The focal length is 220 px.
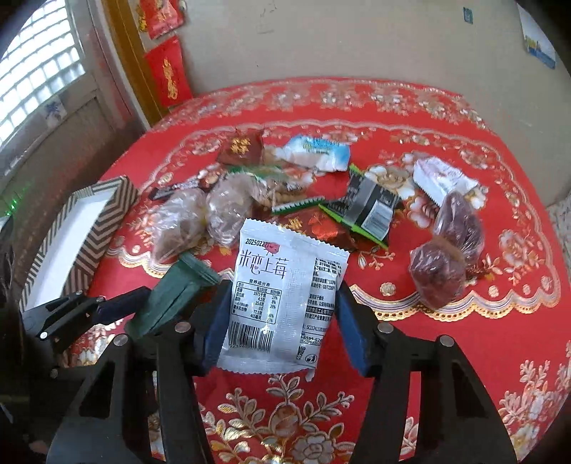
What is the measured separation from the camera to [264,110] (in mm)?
365

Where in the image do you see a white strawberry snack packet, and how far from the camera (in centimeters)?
[281,299], 10.1 centimeters

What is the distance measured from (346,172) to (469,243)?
0.474 ft

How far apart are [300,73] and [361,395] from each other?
0.671 m

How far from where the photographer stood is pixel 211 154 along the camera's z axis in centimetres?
29.3

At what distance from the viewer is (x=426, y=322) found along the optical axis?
0.119 metres

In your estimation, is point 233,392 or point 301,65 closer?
point 233,392

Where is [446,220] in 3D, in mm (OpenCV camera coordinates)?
(108, -8, 117)

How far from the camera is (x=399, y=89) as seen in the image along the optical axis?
0.374m

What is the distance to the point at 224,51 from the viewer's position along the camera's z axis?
46.9 cm

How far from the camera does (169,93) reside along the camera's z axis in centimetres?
59.2

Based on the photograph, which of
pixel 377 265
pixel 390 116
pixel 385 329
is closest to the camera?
pixel 385 329

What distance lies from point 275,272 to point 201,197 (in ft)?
0.384

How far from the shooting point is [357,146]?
0.813ft

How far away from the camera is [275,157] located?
10.11 inches

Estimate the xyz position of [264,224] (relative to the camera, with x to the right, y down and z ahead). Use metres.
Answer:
(-0.010, -0.005, 0.122)

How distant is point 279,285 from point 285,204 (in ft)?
0.257

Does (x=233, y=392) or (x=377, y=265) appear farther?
(x=377, y=265)

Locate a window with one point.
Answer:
(36, 71)

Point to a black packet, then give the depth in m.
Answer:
(371,207), 0.150 m
